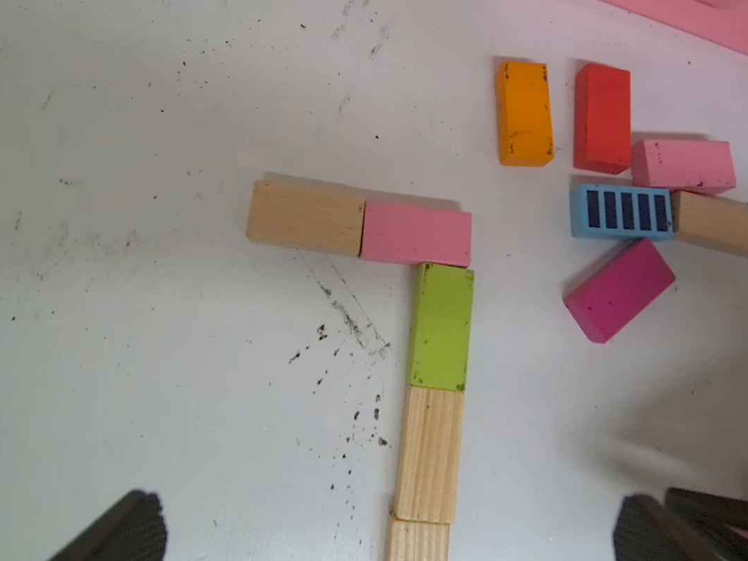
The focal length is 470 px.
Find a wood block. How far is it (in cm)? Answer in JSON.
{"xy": [312, 219], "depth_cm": 24.5}
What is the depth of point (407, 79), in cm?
28.2
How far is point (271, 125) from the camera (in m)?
0.265
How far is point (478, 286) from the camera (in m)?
0.265
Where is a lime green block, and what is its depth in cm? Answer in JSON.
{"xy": [438, 362], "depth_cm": 24.0}
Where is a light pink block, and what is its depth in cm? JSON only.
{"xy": [672, 163], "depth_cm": 28.3}
